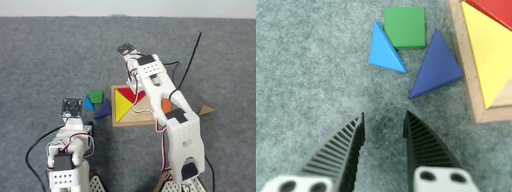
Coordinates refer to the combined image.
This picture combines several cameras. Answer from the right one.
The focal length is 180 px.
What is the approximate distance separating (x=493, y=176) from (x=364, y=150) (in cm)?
10.0

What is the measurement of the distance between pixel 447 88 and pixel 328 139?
0.339 ft

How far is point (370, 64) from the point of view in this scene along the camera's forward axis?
162mm

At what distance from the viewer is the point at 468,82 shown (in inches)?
5.74

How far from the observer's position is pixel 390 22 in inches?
6.26

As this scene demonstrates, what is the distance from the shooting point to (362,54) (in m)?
0.17

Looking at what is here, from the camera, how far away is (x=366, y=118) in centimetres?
15.0

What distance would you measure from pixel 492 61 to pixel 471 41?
0.02 m

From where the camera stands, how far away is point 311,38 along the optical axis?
172 millimetres

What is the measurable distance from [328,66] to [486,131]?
14.4 cm

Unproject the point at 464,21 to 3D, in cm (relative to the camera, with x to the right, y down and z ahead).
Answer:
(7.0, -6.6, 15.8)

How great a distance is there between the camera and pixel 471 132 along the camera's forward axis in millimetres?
144

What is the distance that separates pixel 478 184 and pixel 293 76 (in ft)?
0.58

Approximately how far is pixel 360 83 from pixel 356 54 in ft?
0.09

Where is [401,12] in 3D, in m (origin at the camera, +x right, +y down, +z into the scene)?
(0.016, -0.076, 0.160)

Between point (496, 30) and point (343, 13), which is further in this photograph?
point (343, 13)

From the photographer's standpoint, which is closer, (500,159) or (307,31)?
(500,159)

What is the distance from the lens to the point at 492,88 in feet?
0.47

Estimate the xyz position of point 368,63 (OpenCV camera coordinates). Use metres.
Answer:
(-0.014, -0.031, 0.162)

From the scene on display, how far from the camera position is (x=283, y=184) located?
0.228 ft

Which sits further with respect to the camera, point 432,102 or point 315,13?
point 315,13
